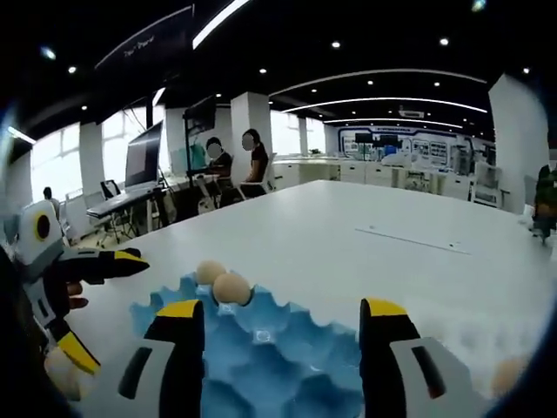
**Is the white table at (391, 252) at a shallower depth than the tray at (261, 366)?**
Nope

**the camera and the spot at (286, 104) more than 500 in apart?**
Nope

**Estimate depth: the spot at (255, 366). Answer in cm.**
Looks like 10.5 cm.

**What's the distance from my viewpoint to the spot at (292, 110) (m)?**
Looks like 5.590 m.

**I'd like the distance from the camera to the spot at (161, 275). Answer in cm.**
Estimated at 26.2 cm.

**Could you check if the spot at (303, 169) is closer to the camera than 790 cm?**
Yep

